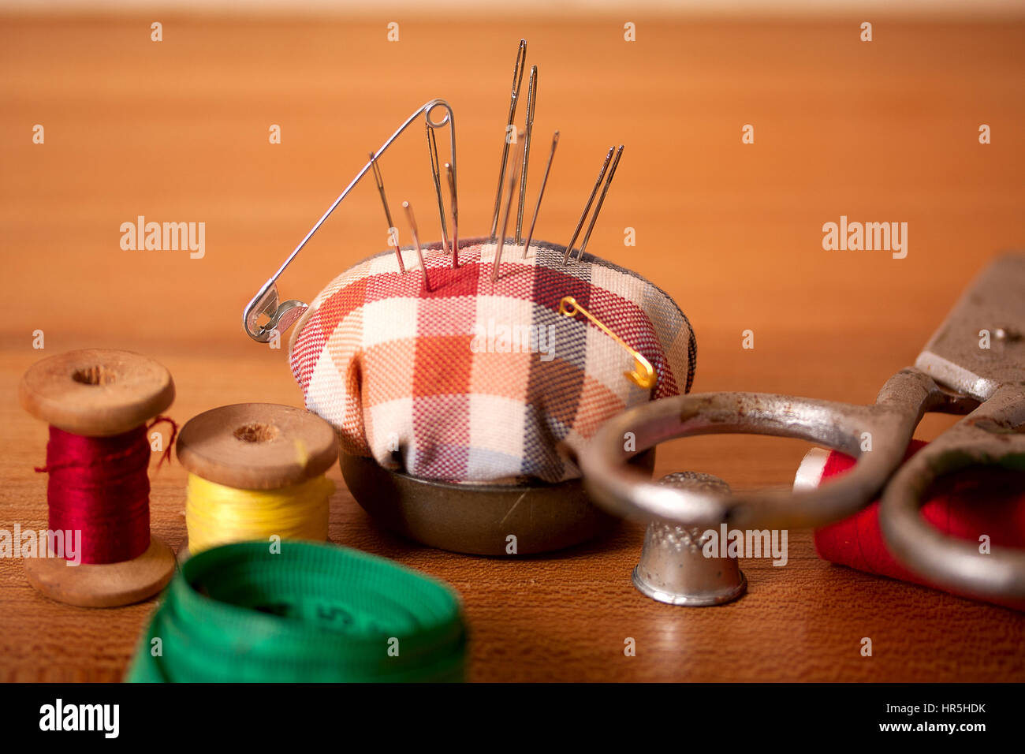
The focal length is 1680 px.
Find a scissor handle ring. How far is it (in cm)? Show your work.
Pixel: (759, 422)
Opposite edges: (584, 474), (941, 400)
Size in the image = √((941 - 584)² + (474 - 400)²) = 365 px
Actual size ≈ 5.5 cm
Depth = focal length · actual size / size in the image = 1680 · 5.5 / 365 = 25.3 cm
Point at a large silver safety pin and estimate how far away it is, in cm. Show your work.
Pixel: (270, 286)
Opposite edges: (246, 334), (445, 102)
Size in the image = √((445 - 246)² + (334 - 102)²) = 306 px
Actual size ≈ 5.6 cm
Depth = focal length · actual size / size in the image = 1680 · 5.6 / 306 = 30.7 cm
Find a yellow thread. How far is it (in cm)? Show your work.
Pixel: (255, 512)
Opposite edges: (185, 516), (327, 508)
Size in the image = √((327 - 185)² + (516 - 508)²) = 142 px
Actual size ≈ 2.3 cm
Depth = focal length · actual size / size in the image = 1680 · 2.3 / 142 = 27.2 cm
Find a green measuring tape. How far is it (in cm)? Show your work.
Pixel: (301, 620)
Opposite edges: (150, 623), (461, 620)
Size in the image = √((461 - 150)² + (623 - 620)²) = 311 px
Actual size ≈ 4.4 cm
Depth = focal length · actual size / size in the image = 1680 · 4.4 / 311 = 23.8 cm
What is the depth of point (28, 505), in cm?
30.2
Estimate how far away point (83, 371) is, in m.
0.274
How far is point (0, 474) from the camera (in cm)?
31.3
